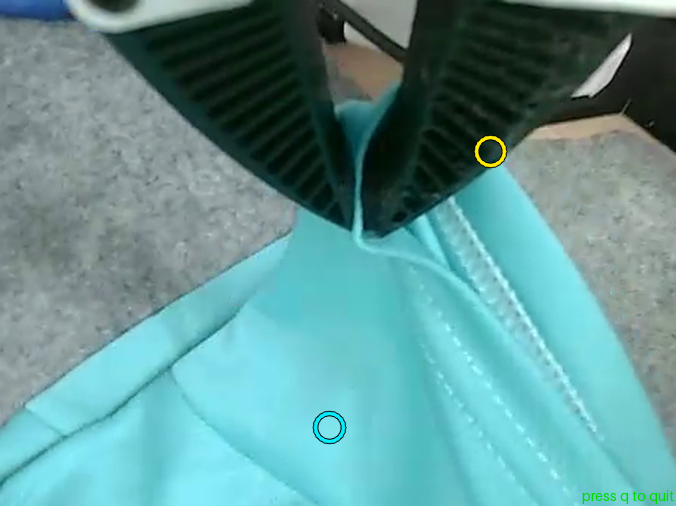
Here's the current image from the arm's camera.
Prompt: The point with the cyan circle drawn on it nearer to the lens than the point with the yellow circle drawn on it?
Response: No.

